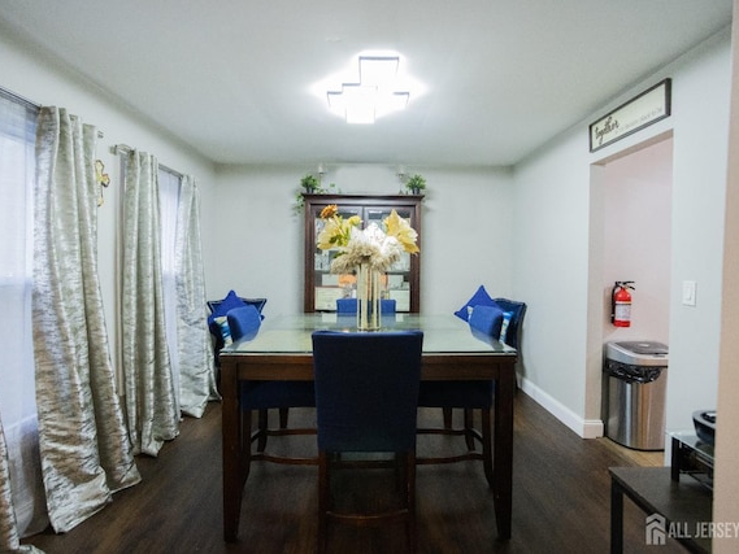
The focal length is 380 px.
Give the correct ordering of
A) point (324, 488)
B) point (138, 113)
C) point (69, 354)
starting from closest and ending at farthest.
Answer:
point (324, 488) → point (69, 354) → point (138, 113)

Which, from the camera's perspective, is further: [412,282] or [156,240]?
[412,282]

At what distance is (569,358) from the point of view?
3029 millimetres

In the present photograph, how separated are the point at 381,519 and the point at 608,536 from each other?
42.3 inches

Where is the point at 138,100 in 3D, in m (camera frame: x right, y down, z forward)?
(-1.53, -1.17, 2.50)

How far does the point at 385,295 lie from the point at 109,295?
7.35 feet

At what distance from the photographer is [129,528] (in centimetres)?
180

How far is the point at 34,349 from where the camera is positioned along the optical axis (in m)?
1.84

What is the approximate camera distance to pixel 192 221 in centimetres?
336

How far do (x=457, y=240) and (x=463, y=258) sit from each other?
213mm

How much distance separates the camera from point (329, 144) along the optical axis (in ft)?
11.4

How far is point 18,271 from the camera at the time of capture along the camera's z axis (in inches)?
71.8

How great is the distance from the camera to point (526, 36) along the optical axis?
5.88ft

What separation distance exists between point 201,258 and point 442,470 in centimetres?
265

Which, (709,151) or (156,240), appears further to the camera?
(156,240)

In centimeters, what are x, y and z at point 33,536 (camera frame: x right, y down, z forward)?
(-155, 120, 174)

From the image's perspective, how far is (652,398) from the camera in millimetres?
2581

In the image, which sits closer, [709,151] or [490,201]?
[709,151]

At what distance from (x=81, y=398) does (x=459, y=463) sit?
218 centimetres

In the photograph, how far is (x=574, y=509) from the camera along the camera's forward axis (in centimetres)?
195

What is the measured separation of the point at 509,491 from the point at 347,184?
3270mm

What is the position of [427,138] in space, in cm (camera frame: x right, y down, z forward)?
(50, -120, 328)

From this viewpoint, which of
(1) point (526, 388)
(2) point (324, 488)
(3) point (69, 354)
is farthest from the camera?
(1) point (526, 388)
